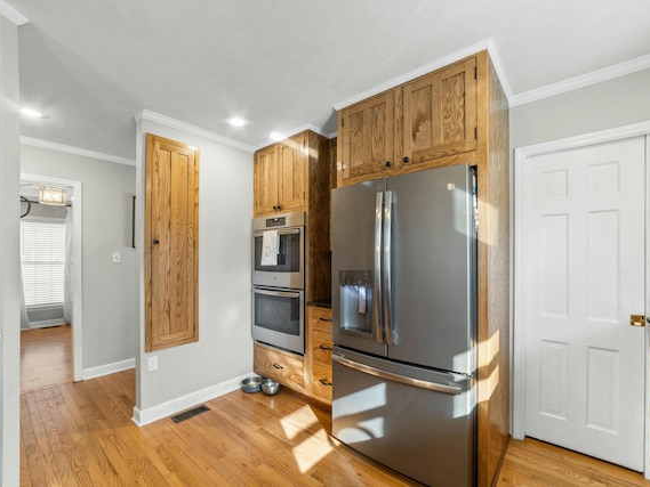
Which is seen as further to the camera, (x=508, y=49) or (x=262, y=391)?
(x=262, y=391)

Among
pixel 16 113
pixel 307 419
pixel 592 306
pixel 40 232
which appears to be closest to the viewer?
pixel 16 113

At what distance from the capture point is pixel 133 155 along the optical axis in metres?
3.64

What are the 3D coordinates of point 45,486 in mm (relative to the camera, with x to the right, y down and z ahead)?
(-1570, 1370, 1778)

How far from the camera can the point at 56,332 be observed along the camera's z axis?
5535 millimetres

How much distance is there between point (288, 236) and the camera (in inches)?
112

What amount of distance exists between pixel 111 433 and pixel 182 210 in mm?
1783

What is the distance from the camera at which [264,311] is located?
123 inches

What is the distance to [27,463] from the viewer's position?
1.98 metres

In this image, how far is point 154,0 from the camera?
4.61 ft

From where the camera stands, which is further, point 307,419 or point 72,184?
point 72,184

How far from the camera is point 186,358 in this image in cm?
274

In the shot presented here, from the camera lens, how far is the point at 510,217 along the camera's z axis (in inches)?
84.9

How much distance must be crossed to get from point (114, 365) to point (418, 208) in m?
3.85

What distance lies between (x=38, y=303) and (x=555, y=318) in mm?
7947

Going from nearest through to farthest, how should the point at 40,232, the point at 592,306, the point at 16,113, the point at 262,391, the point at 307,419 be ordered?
1. the point at 16,113
2. the point at 592,306
3. the point at 307,419
4. the point at 262,391
5. the point at 40,232

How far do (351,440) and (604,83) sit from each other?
9.15 feet

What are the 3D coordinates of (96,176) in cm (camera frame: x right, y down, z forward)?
(-259, -77, 357)

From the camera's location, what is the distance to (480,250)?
63.4 inches

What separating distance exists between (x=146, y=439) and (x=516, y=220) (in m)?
3.07

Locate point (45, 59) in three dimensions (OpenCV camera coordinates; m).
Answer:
(-1.66, -1.09, 1.88)

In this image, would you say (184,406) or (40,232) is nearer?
(184,406)

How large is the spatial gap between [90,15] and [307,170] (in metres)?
1.64
